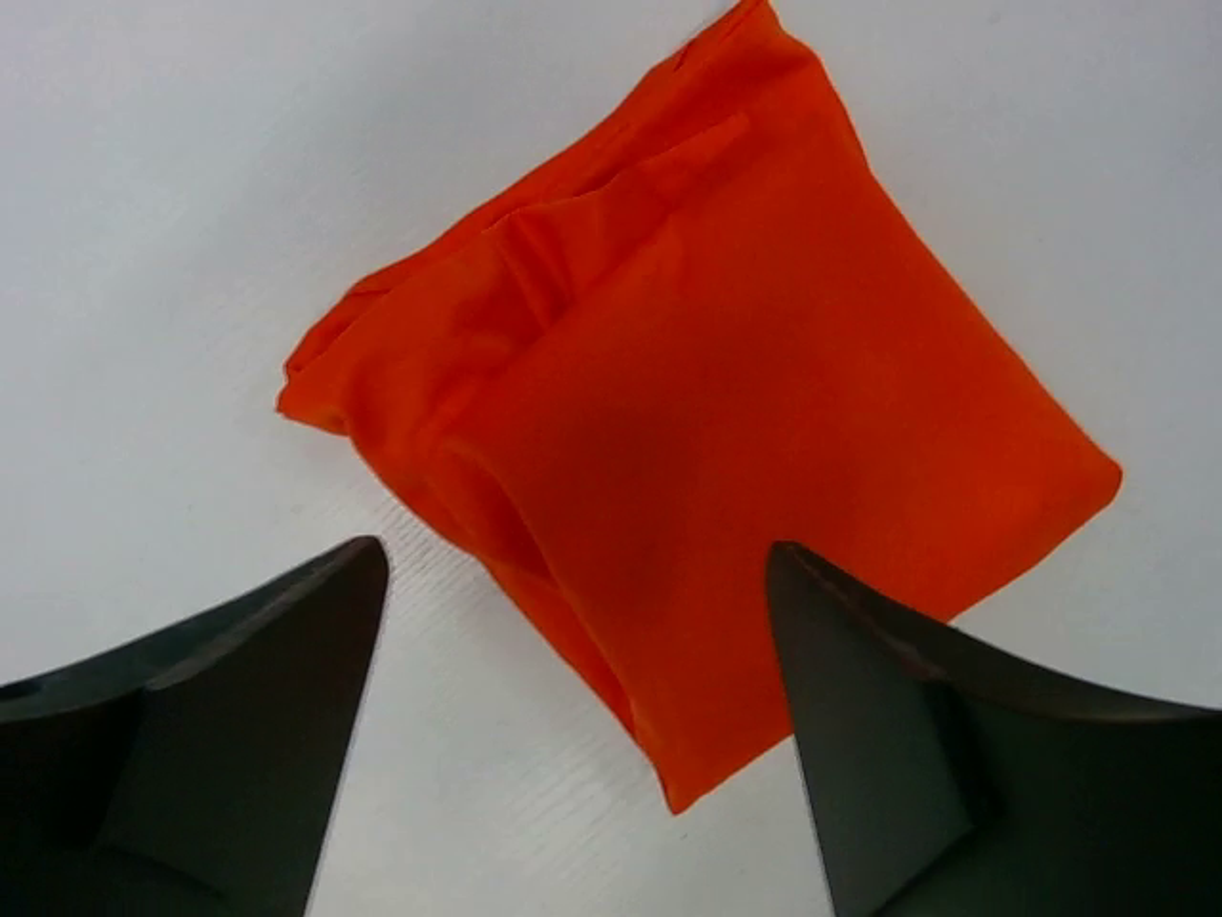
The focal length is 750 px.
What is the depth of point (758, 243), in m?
0.25
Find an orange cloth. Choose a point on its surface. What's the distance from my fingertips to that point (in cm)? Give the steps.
Where the fingertips would meet: at (575, 555), depth ≈ 14.9 cm
Orange cloth: at (690, 352), depth ≈ 24.9 cm
Forward = object depth − fingertip depth = 24.9 − 14.9 = 10.0 cm
Right of the fingertips ≈ 3.4 cm
Down from the fingertips ≈ -5.6 cm
Distance = √(forward² + right² + down²) = √(10.0² + 3.4² + (-5.6)²) = 12.0 cm
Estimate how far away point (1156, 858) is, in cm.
5.2
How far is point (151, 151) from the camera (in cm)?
26.0
